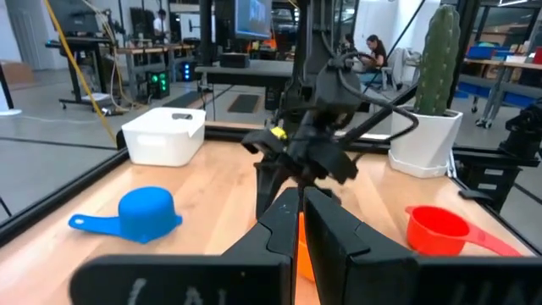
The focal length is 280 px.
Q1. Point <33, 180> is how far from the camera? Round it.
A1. Around 204 centimeters.

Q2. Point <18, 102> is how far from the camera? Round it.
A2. Around 398 centimeters.

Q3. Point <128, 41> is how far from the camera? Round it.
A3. Around 447 centimeters.

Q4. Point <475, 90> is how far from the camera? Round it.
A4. Around 458 centimeters.

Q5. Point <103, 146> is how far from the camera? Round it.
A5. Around 271 centimeters.

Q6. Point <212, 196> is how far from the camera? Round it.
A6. Around 49 centimeters.

